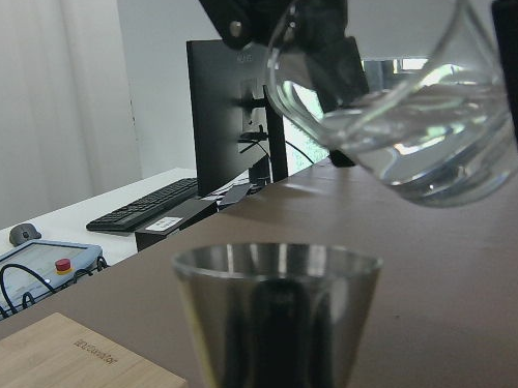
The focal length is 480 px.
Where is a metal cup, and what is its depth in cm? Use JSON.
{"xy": [276, 312], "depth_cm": 14.6}
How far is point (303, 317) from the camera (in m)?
0.151
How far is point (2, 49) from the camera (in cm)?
252.8
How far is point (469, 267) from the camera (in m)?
0.654
